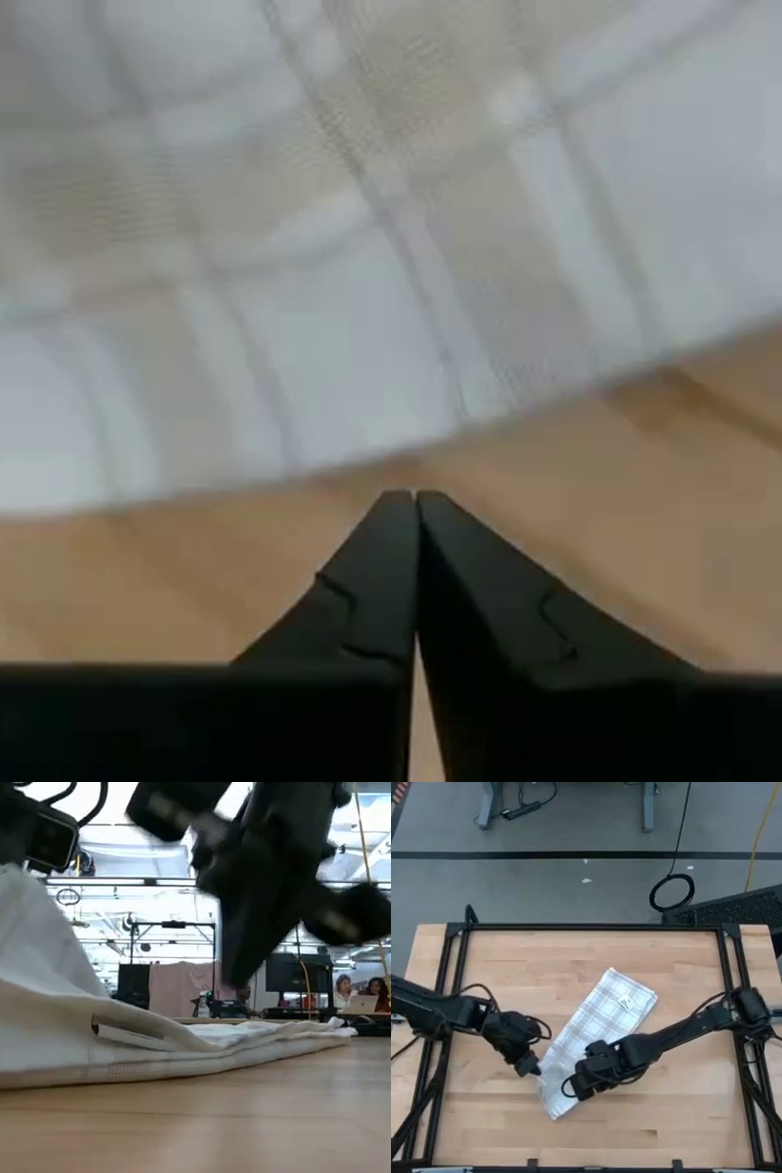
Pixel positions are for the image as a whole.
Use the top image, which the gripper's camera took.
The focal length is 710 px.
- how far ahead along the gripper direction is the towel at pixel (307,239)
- 63 mm
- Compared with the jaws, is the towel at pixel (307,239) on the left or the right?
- Left
